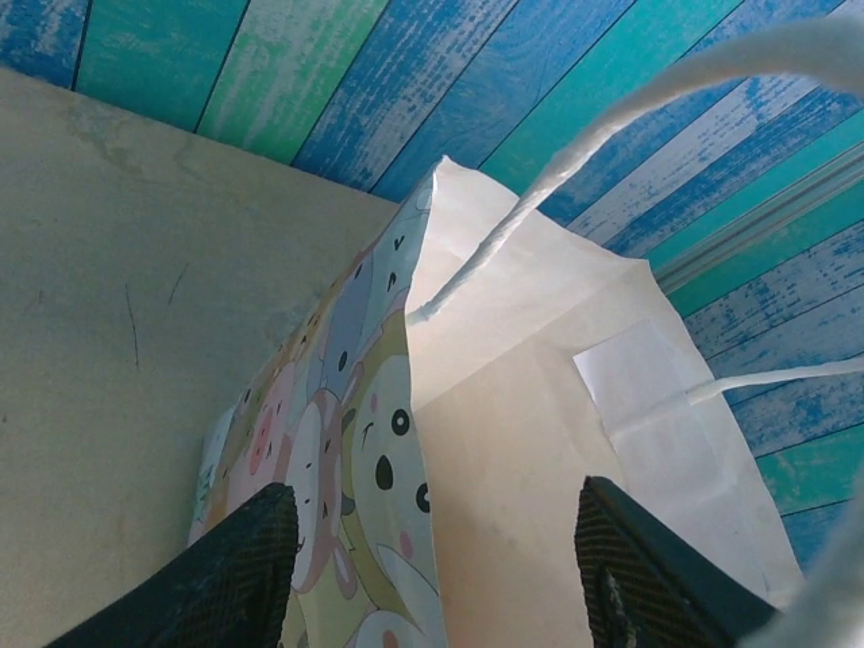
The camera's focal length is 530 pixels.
Prompt: How far off is the bag at <469, 385> from the hand's fingertips? Tell me briefly.
Response: Around 20.2 cm, I'd say.

